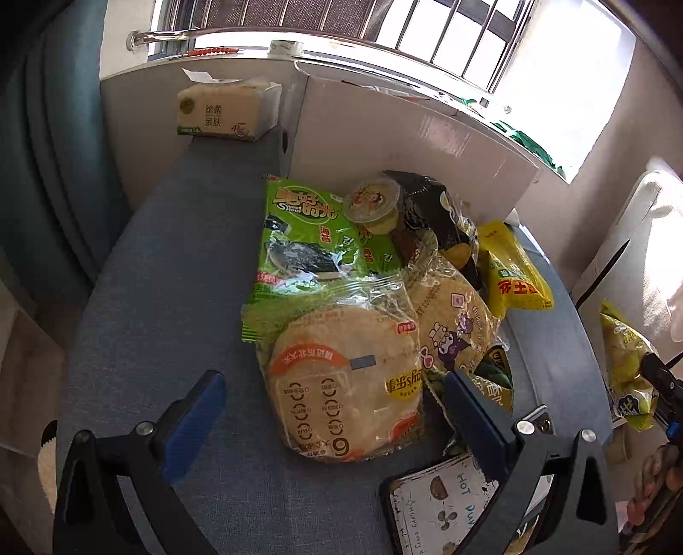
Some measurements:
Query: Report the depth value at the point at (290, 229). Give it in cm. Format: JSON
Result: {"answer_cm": 15.7}
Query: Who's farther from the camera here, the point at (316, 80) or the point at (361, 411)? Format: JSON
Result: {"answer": "point at (316, 80)"}
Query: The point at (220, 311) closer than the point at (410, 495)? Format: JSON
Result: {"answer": false}
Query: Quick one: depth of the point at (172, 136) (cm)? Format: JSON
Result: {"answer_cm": 36.5}
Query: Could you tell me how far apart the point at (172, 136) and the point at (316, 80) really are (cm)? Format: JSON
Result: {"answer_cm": 40.0}
